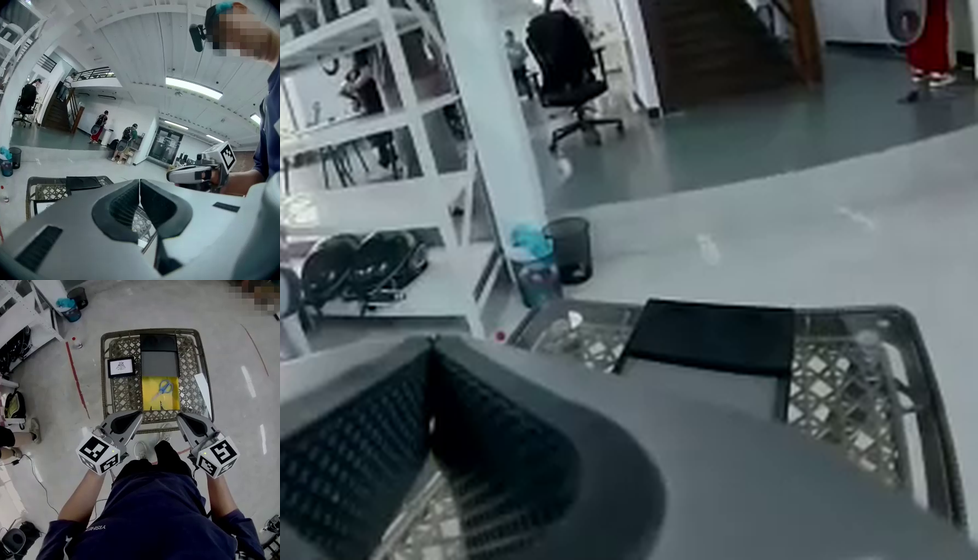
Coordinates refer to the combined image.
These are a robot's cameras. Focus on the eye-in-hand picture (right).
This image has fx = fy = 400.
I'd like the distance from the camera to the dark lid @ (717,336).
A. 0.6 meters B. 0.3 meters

A

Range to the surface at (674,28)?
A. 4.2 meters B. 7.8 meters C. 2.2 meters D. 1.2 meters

A

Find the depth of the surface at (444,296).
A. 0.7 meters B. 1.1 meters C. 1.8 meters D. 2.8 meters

C

